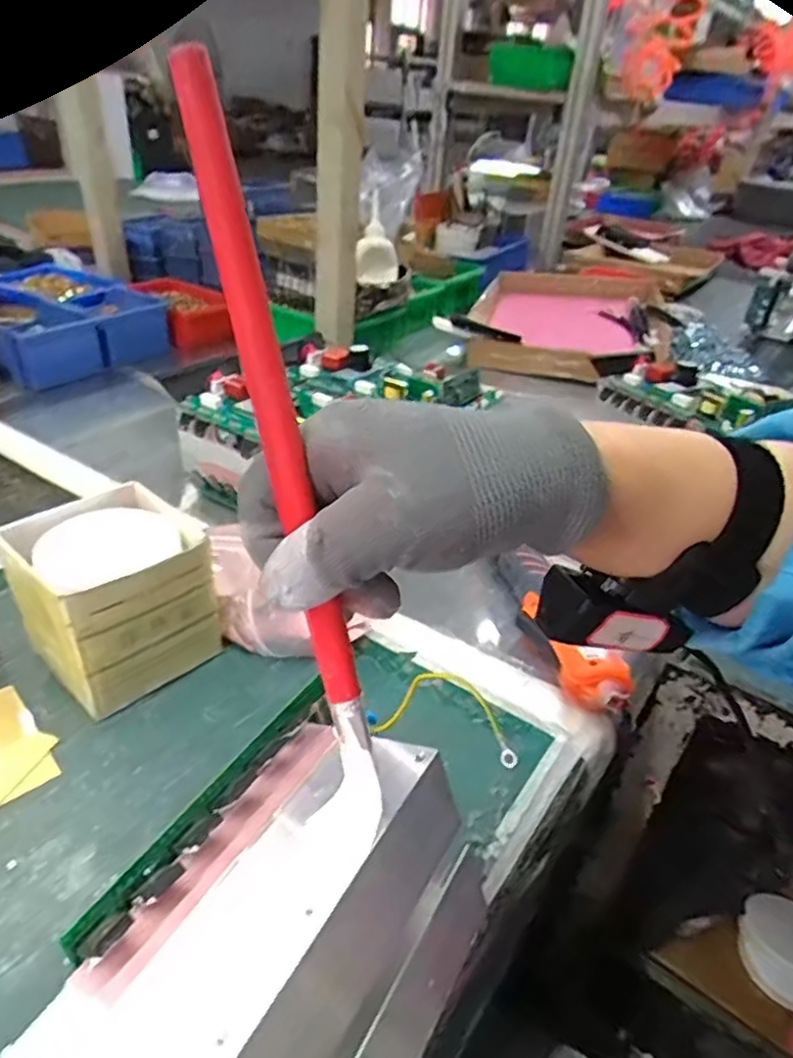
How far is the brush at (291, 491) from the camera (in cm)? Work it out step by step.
Edges: (208, 56), (348, 849)
True size across the line of sight ~ 27.3 cm
Size in pixels = sqrt((348 - 208)**2 + (849 - 56)**2) = 805 px
Focal length ~ 670 px
Distance = focal length * true size / size in pixels = 670 * 27.3 / 805 = 22.7 cm
